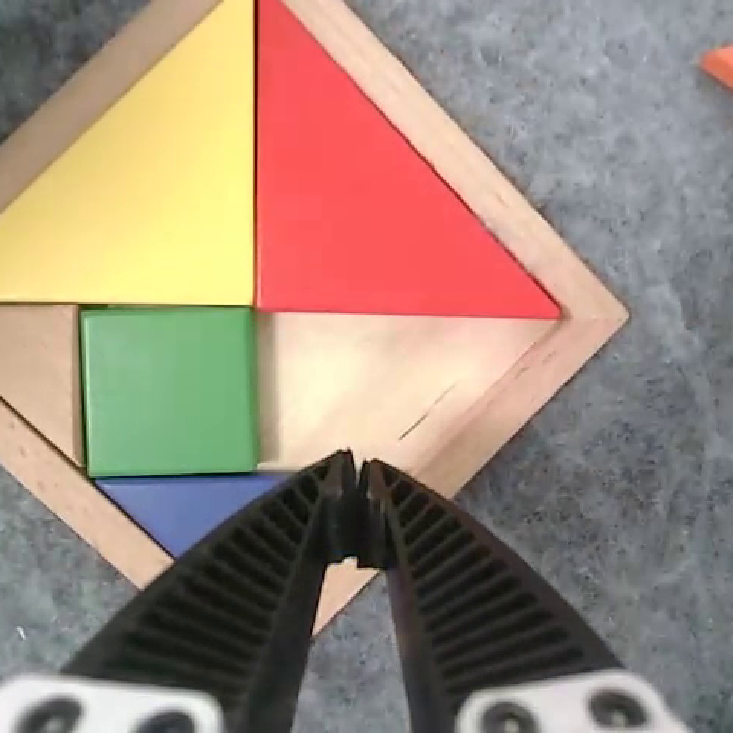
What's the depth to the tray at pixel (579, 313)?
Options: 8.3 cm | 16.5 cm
16.5 cm
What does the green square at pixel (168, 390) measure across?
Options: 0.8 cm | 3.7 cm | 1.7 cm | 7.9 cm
3.7 cm
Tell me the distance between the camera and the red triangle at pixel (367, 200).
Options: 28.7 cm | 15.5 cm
15.5 cm
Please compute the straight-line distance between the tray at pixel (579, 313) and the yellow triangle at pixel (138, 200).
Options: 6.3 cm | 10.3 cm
10.3 cm
